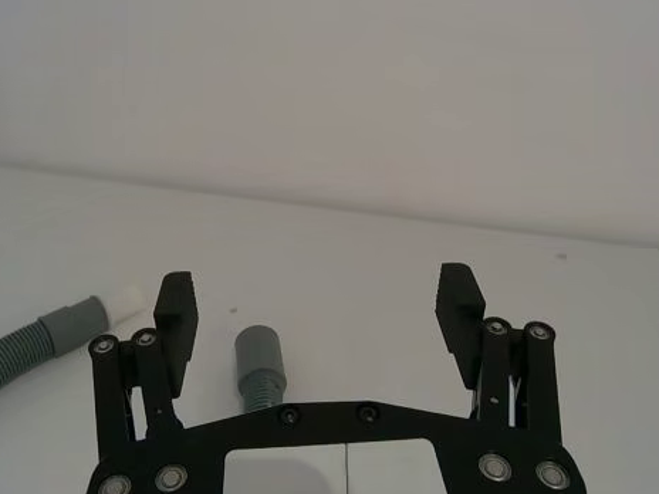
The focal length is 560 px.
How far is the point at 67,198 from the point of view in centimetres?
50.2

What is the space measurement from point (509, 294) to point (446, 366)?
98 millimetres

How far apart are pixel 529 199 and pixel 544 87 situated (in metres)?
0.101

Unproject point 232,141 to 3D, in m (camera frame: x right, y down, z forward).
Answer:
(-0.087, -0.095, 0.493)

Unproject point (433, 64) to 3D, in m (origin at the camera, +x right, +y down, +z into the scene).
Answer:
(0.079, -0.139, 0.424)

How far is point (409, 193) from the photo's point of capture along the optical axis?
1.629 feet

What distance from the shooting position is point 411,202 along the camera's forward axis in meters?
0.502

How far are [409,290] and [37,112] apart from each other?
0.386 metres

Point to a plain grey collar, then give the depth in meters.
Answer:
(262, 351), 0.313 meters

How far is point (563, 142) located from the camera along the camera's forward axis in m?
0.450

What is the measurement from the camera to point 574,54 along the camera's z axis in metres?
0.408

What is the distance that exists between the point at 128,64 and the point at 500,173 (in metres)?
0.331

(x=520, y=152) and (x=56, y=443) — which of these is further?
(x=520, y=152)

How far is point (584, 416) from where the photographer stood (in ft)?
1.135

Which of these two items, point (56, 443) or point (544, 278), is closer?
point (56, 443)

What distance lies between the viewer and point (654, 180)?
0.459 meters

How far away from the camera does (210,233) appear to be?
1.536 feet
